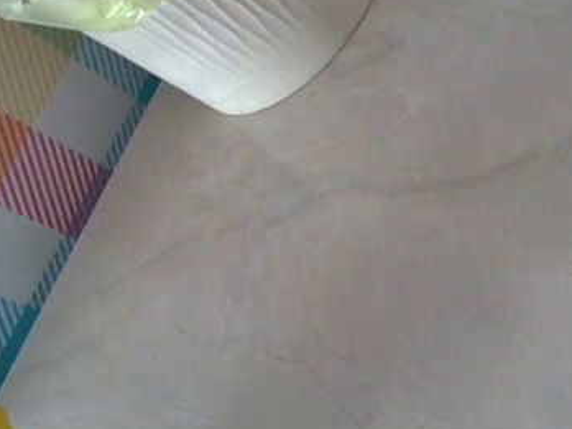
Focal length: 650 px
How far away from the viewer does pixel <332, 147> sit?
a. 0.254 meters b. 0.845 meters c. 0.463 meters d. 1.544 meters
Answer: c.
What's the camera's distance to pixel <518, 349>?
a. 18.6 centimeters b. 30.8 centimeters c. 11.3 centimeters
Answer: b.
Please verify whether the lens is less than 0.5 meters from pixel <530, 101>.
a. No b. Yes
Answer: b.
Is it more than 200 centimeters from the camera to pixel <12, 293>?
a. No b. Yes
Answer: a.
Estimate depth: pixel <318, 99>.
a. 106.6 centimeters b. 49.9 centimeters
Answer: b.
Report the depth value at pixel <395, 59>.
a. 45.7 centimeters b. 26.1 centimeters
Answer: a.
